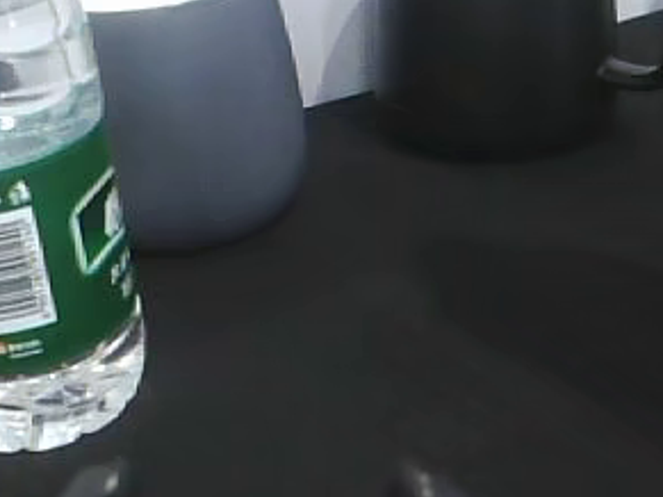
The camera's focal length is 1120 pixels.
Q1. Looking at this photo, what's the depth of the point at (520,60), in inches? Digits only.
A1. 15.6

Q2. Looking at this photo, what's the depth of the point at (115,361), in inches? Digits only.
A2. 11.0

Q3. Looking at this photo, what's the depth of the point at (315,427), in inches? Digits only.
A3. 10.8

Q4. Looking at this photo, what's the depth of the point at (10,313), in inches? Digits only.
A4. 10.0

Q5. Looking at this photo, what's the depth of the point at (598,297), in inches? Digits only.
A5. 12.5

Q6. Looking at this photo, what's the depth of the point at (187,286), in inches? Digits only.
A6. 13.5

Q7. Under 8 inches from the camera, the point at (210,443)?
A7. Nope

